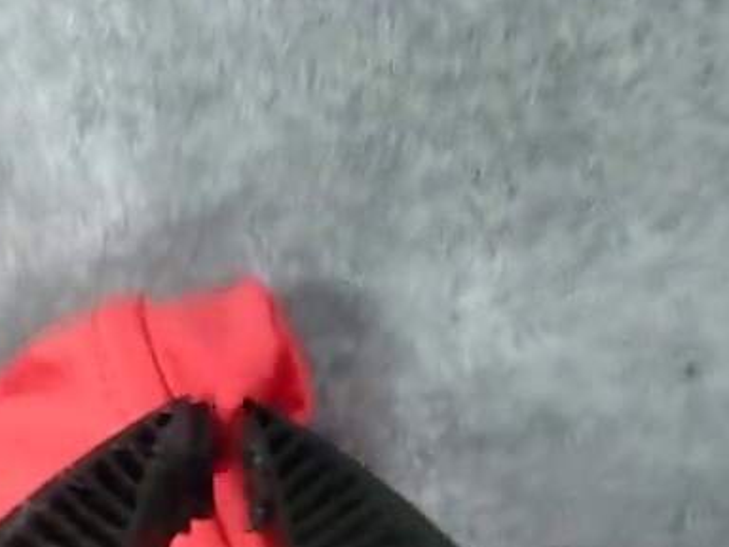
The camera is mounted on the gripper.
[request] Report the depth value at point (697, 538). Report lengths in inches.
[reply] Estimated at 6.5in.
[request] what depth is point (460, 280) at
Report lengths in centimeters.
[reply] Around 15.2cm.
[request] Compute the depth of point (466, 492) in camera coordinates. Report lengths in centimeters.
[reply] 16.2cm or so.
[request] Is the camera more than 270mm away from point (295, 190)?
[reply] no
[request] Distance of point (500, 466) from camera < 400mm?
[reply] yes
